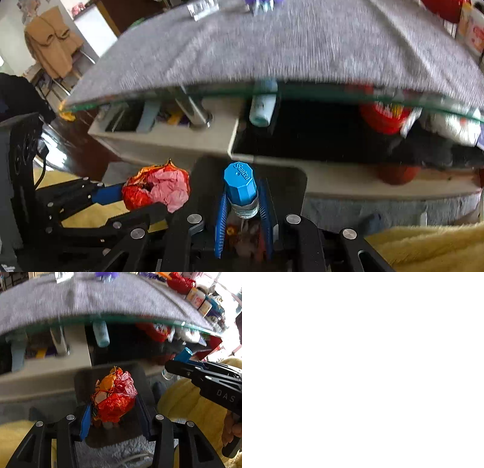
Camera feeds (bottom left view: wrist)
1. how far away is the dark bin near (143, 383) from the camera in this shot
Roughly is fine. Tell me briefly.
Looks like 289 mm.
2. how far away is the spot at (73, 332) from the camera in this shot
Roughly is fine. Tell me briefly.
Looks like 322 mm.
3. how far away is the grey cloth near (80, 301) from the camera in this shot
Roughly is fine. Tell me briefly.
Looks like 150 mm.
4. how far away is the spot at (134, 284) from the camera in this shot
Roughly is fine. Tell me briefly.
Looks like 278 mm.
5. how far away is the spot at (53, 317) from the camera in this shot
Roughly is fine. Tell me briefly.
Looks like 120 mm.
